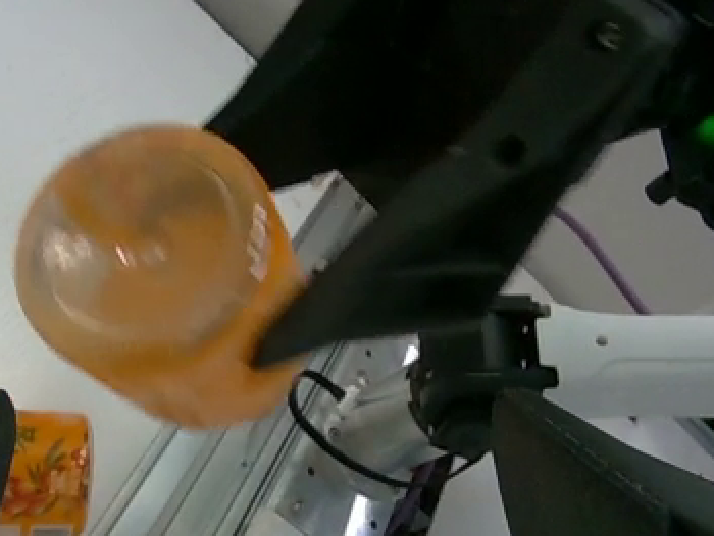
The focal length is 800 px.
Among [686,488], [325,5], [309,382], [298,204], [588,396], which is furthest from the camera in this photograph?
[298,204]

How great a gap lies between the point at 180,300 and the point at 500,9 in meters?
0.124

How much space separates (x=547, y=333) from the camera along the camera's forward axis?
0.477 metres

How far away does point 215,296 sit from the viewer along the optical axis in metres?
0.183

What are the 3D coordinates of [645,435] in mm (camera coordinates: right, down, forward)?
(291, 171, 827)

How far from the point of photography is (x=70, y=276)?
186mm

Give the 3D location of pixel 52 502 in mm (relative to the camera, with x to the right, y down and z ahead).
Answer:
(-144, 110, 357)

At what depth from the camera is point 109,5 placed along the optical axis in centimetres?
63.5

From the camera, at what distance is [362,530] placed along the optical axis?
543mm

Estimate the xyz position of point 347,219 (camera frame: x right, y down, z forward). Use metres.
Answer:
(-0.009, -0.042, 0.708)

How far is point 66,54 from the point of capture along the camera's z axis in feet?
1.905

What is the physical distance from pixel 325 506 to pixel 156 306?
0.384 m

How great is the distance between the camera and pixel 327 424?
566mm

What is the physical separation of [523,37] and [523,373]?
268mm

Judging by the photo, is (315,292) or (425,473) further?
(425,473)

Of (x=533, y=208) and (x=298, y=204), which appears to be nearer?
(x=533, y=208)

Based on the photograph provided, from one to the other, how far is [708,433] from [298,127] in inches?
31.93

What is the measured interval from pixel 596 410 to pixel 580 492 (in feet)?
1.276

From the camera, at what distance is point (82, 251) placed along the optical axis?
0.619 feet

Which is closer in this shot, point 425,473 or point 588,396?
point 588,396

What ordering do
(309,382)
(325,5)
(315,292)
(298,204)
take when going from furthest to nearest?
(298,204), (309,382), (325,5), (315,292)

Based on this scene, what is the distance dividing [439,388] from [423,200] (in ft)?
0.899

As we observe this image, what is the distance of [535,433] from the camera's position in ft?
0.416
